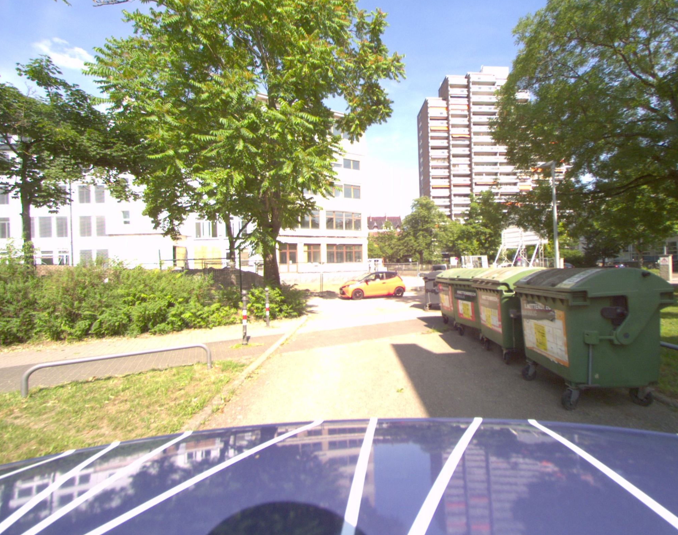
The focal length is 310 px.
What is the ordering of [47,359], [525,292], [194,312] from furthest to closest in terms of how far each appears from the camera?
[194,312] → [47,359] → [525,292]

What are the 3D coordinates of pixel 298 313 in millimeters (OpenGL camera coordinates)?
(-1175, -1420, -9838)

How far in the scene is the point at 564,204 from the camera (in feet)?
39.5

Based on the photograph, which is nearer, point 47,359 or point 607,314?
point 607,314

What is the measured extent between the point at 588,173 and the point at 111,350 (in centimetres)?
1509

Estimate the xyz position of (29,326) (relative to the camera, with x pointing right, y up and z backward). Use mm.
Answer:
(-6733, -1292, -7722)

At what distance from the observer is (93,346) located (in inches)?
305

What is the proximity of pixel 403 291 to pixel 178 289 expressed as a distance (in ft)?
35.5

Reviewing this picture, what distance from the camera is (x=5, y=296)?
24.5 ft

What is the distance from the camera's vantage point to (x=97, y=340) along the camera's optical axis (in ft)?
25.9

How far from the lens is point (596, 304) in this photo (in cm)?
263

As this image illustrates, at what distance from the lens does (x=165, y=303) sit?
27.3 feet

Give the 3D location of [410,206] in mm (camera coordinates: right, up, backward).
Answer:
(12200, 10166, -50053)

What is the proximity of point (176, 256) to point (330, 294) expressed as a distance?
31.8 metres

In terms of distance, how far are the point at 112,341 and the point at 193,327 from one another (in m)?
1.73

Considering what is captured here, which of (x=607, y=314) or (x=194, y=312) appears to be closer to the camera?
(x=607, y=314)

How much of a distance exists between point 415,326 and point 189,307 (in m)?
6.12

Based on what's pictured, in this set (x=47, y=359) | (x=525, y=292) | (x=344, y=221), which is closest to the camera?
(x=525, y=292)

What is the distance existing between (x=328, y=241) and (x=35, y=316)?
31.7 m

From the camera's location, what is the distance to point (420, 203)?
4877cm

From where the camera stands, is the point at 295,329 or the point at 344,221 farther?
the point at 344,221

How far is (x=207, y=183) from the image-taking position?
22.9 ft

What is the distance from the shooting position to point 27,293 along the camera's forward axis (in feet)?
24.9
